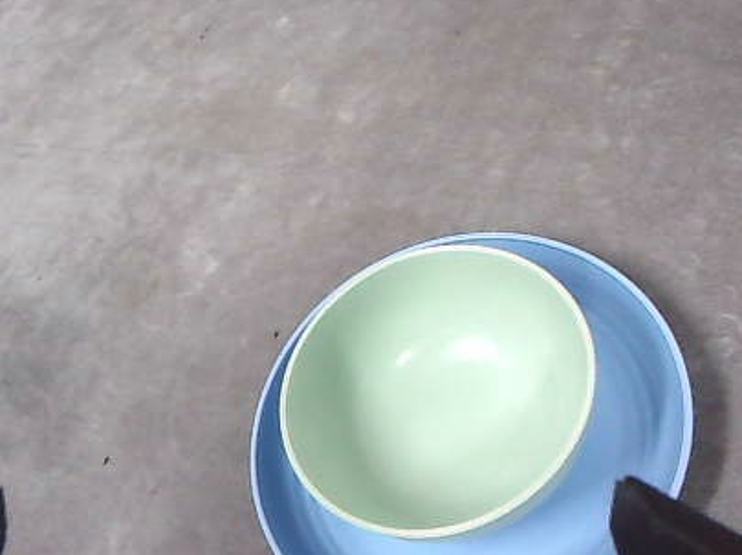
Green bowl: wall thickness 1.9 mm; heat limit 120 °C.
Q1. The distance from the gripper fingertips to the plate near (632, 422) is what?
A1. 27.1 centimeters

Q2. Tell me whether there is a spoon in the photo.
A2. No, there is no spoon in view.

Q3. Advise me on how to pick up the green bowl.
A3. Grip it by the rim.

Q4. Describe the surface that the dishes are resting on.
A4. A mottled grey-brown surface.

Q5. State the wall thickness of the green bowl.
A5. 1.9 mm

